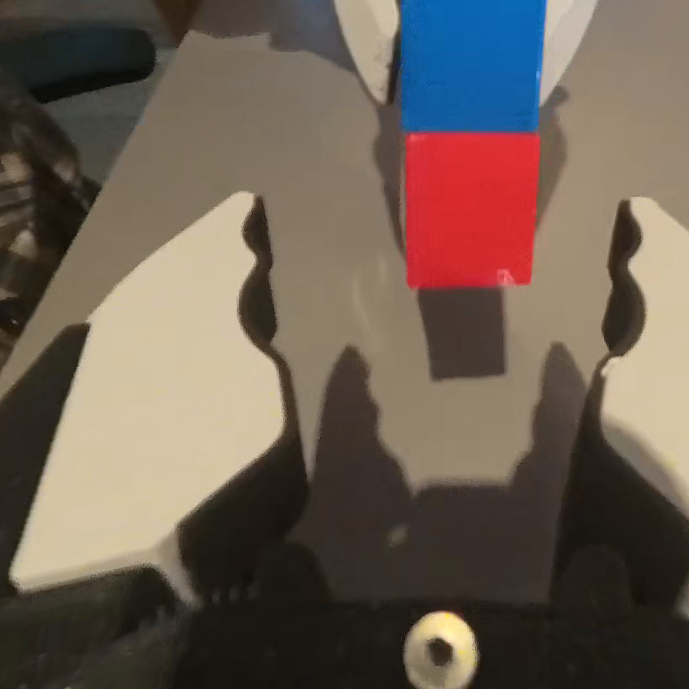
### How far away does point [70, 224] sit from the point where this was shot? [centimetres]
43.8

### What depth would a depth sensor at the camera report for point [233, 325]? [centimetres]
9.3

### In terms of distance to the camera, which is greater: point [552, 469] or point [574, 180]?
point [574, 180]

### Quick one: depth of point [85, 315]? [centimetres]
32.8

### What distance is there between point [233, 325] and point [630, 559]? [centimetres]
6.1

### Camera-to-point [86, 399] range? [centimetres]
8.5

